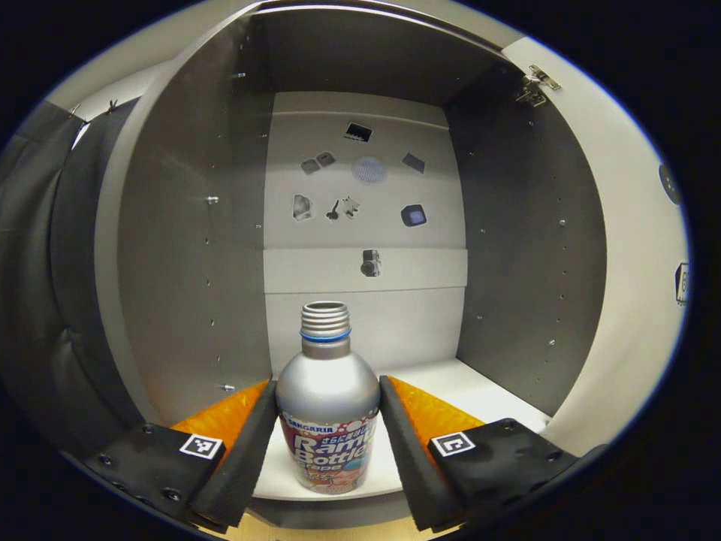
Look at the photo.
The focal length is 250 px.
Of the cabinet @ (201, 226) and pixel (149, 137), which sits deeper in the scene? Tell me briefly.
Looks like the cabinet @ (201, 226).
For this image, determine the depth of pixel (245, 409). In inches, please. Answer in a sentence.
It's roughly 3.7 inches from the lens.
Guess how far pixel (447, 255) is from the lens. In inches, please. Tell me briefly.
Looks like 16.6 inches.
Find the distance between pixel (363, 258) and the camera. In inches, please. Answer in a sentence.
It's roughly 15.3 inches from the lens.
How much distance separates the camera from pixel (152, 285), in inches? Tell me briefly.
Depth: 3.6 inches.
